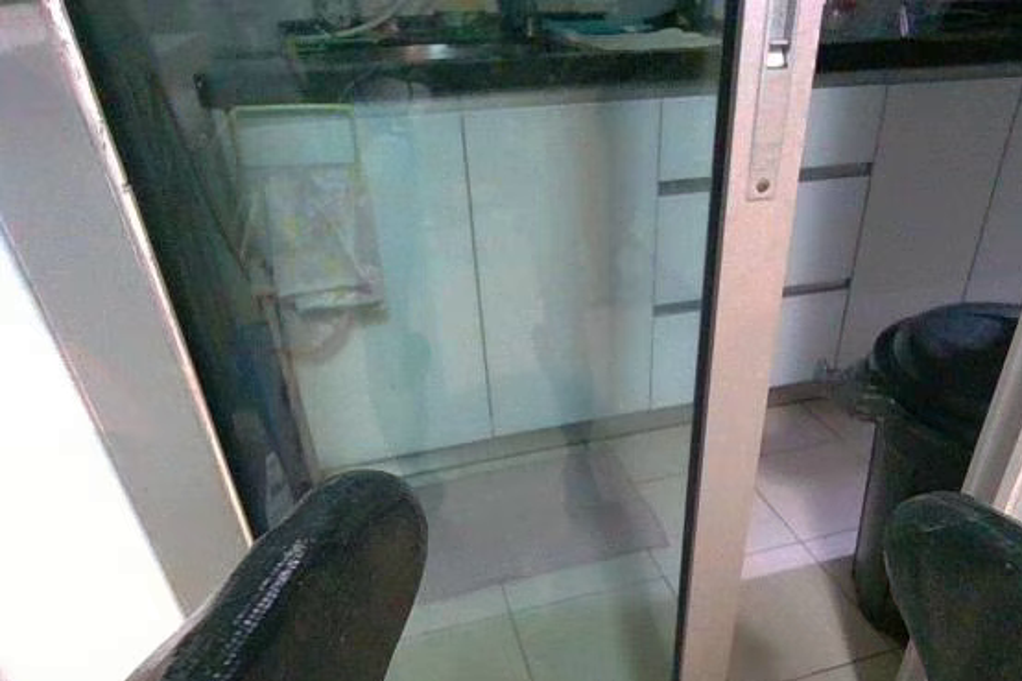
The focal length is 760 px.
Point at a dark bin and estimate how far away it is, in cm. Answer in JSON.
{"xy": [928, 377], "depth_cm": 97.7}
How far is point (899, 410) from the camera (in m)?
0.973
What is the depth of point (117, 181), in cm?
36.1
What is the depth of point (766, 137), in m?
0.504
